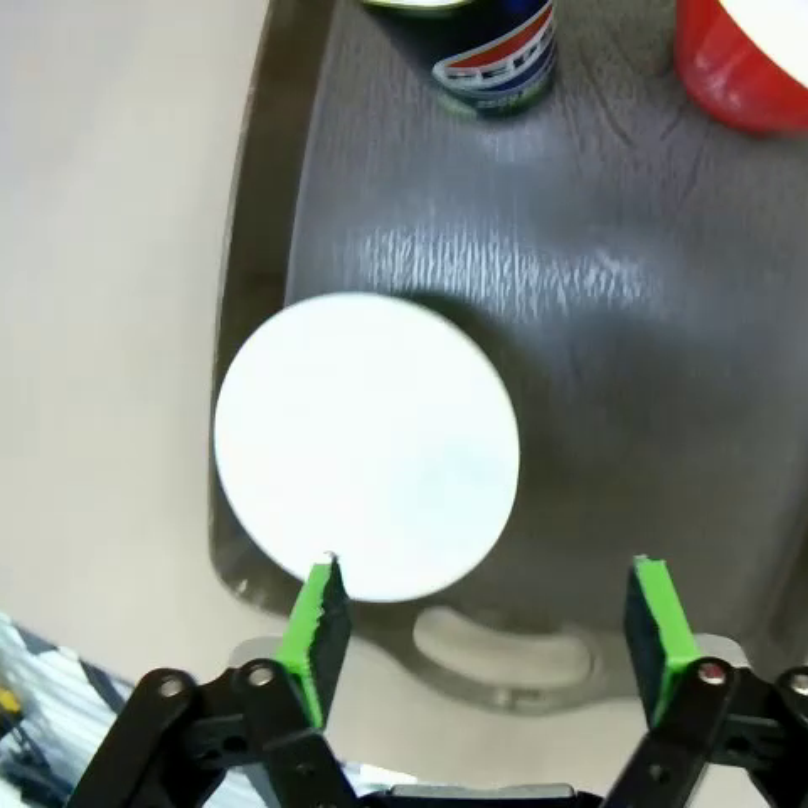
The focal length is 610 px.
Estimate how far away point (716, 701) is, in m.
0.087
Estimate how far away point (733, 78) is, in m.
0.153
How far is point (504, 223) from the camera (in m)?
0.233
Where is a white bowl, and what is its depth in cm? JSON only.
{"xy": [367, 445], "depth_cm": 21.0}
